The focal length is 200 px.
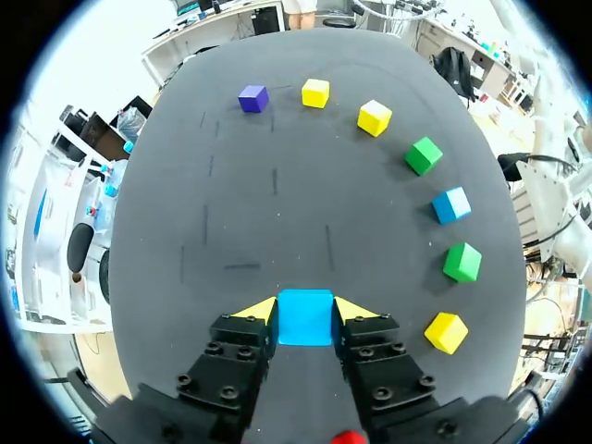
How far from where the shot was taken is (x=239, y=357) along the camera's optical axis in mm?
58

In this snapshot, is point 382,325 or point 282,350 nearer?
point 382,325

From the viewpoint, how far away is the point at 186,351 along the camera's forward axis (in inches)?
6.25

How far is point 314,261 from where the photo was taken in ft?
0.596

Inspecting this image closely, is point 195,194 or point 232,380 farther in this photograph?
point 195,194

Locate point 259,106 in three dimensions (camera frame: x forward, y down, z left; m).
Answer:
(0.230, -0.166, 0.063)

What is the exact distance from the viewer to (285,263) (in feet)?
0.599

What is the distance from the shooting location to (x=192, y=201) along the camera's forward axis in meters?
0.208

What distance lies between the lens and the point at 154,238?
199mm

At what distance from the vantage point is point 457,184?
19.4 cm

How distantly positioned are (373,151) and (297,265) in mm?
158

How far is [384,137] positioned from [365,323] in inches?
8.88

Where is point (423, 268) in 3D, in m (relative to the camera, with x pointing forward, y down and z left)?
(0.172, 0.044, -0.123)

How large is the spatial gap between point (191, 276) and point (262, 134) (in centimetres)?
19.2

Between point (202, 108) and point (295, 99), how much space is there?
0.167 m

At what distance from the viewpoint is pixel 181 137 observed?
9.58 inches

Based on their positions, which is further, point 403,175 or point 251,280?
point 403,175

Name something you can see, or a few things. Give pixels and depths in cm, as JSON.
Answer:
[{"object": "blue cube", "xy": [305, 324], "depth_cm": 9.7}]
